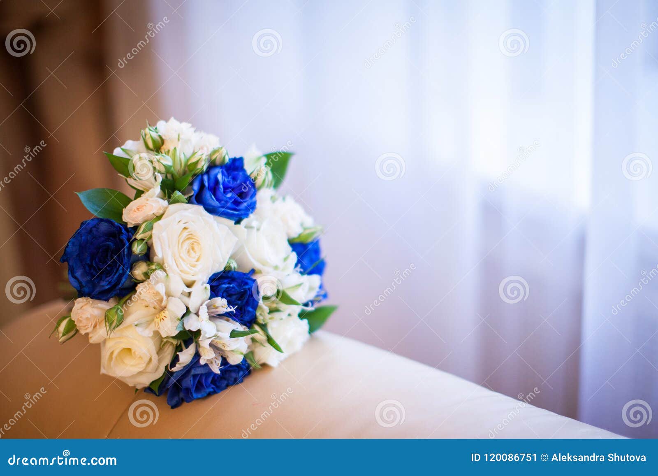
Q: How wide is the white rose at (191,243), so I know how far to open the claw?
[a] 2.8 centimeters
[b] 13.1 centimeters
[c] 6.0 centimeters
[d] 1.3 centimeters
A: c
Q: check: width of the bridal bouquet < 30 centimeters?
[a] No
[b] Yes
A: b
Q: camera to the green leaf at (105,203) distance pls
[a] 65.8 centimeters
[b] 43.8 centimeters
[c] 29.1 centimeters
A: b
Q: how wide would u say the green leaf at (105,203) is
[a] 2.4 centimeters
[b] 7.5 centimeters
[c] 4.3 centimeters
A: a
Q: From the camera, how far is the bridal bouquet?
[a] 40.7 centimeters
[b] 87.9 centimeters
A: a
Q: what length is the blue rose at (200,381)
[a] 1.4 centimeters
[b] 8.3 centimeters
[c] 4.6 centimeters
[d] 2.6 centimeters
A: b
